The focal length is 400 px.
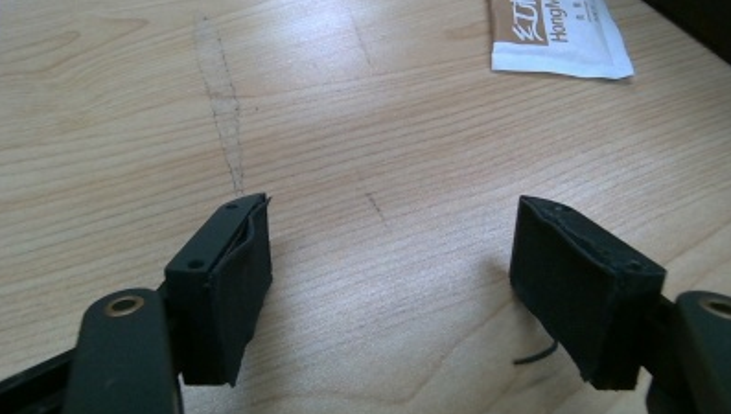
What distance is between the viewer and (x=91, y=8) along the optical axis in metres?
0.157

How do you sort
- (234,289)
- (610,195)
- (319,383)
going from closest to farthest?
(234,289) → (319,383) → (610,195)

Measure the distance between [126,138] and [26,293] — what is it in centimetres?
5.2

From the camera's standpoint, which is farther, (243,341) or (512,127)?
(512,127)

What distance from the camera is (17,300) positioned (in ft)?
0.327

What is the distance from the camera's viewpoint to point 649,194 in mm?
120

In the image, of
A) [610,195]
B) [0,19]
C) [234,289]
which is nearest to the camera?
[234,289]

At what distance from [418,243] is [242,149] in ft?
0.203

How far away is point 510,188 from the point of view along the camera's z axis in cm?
12.0

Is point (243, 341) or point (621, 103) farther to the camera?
point (621, 103)

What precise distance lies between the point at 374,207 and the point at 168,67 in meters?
0.094

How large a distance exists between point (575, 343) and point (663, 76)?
0.123 m

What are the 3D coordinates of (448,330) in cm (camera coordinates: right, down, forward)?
(2.0, 3.0, 9.9)

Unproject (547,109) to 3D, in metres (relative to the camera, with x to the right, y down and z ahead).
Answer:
(0.062, -0.033, 0.136)

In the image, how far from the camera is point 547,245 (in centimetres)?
7.9

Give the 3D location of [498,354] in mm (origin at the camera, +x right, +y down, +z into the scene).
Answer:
(32, 35, 97)

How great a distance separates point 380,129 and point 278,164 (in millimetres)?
34

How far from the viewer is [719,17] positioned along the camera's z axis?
0.477ft

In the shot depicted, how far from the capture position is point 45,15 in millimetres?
154

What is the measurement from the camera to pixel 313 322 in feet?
0.325

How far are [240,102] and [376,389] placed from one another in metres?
0.099

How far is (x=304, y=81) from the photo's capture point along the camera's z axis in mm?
139

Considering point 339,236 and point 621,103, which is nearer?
point 339,236
